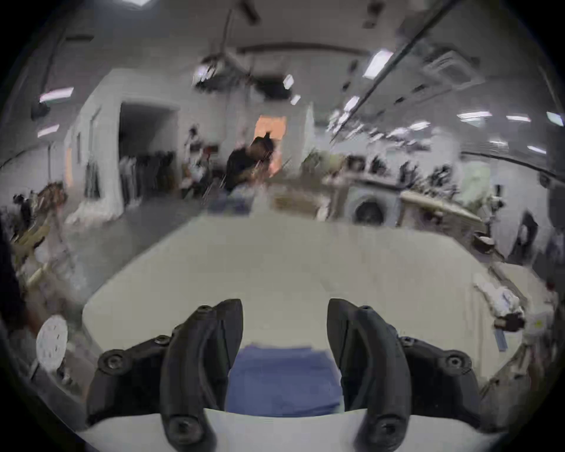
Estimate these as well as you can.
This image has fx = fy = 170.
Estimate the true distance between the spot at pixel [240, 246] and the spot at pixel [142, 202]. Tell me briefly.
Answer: About 14.9 feet, straight-line.
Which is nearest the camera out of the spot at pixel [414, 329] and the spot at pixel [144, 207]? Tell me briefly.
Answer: The spot at pixel [414, 329], I think.
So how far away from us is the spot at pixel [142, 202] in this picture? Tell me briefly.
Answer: It's roughly 11.4 feet from the lens.
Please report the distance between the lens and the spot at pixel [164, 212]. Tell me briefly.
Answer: 9.9 feet, roughly.
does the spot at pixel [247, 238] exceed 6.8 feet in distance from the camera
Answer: no
